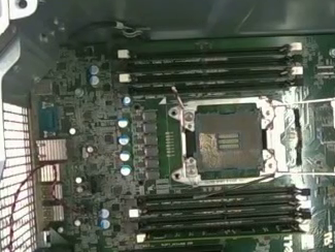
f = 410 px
range to the motherboard located at (x=98, y=139): 35.6 cm
closest to lens, the spot at pixel (x=219, y=10) or the spot at pixel (x=118, y=99): the spot at pixel (x=219, y=10)
the spot at pixel (x=290, y=125) camera range: 35.8 cm
the bare CPU socket located at (x=225, y=142) depth estimate: 35.7 cm
the motherboard located at (x=98, y=139)–the bare CPU socket located at (x=225, y=142) distance: 11.1 cm
camera-to-spot at pixel (x=32, y=175) distance: 31.7 cm
viewer distance to the spot at pixel (x=50, y=105): 35.1 cm
